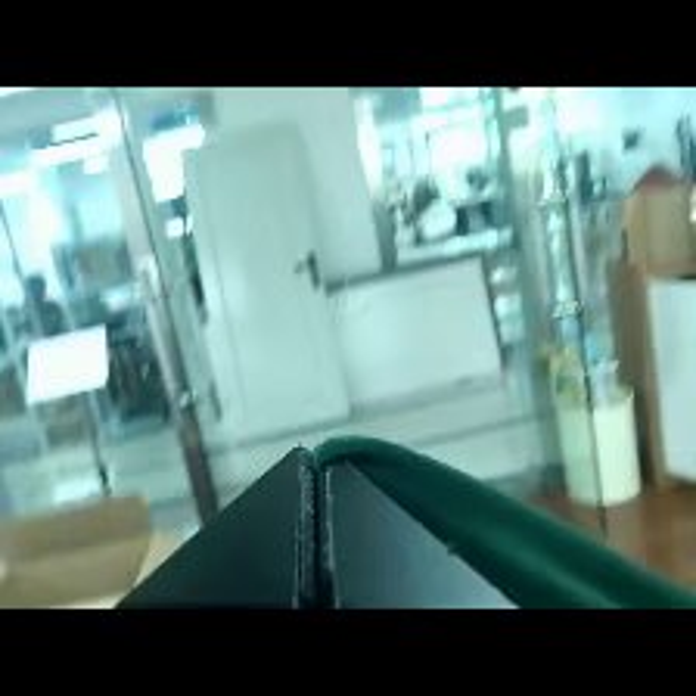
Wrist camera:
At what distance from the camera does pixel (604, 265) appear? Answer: 6.2 feet.
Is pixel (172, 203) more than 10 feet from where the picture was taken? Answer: Nope.
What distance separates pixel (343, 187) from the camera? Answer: 5.8 feet.
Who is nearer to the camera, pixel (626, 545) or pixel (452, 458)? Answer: Pixel (626, 545).
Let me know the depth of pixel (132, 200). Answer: 5.6 feet.
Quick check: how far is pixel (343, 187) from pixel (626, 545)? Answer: 3.4 feet.
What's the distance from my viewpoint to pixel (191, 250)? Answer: 5.7 feet.
